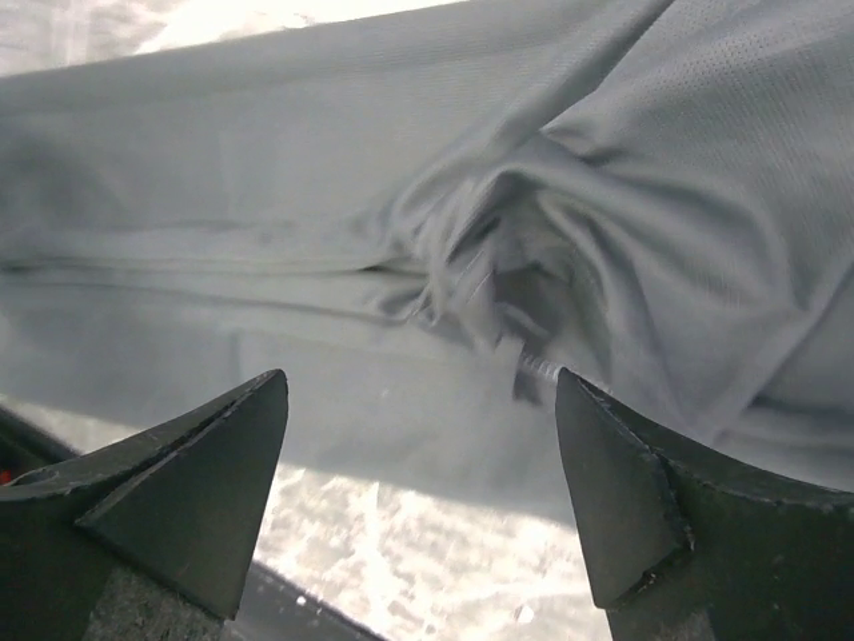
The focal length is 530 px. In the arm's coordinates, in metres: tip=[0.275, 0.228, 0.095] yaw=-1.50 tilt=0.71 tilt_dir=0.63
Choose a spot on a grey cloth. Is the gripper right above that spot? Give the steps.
Grey cloth: at (419, 210)
Going straight down, the gripper lands at: (506, 312)
Offset right in the picture ≈ -0.038 m
Offset up in the picture ≈ 0.041 m
Picture right, in the arm's axes = (cos(yaw), sin(yaw)) = (cos(-1.50), sin(-1.50)) = (0.071, -0.997)
Picture up, in the arm's axes = (-sin(yaw), cos(yaw)) = (0.997, 0.071)
Move = offset right · picture right + offset up · picture up = -0.038 · (0.071, -0.997) + 0.041 · (0.997, 0.071) = (0.038, 0.041) m
Target = tip + move = (0.275, 0.228) + (0.038, 0.041) = (0.313, 0.269) m
Length of the move = √(0.038² + 0.041²) = 0.056 m
Lined up (within 0.02 m)? 0.056 ≥ 0.02, so no
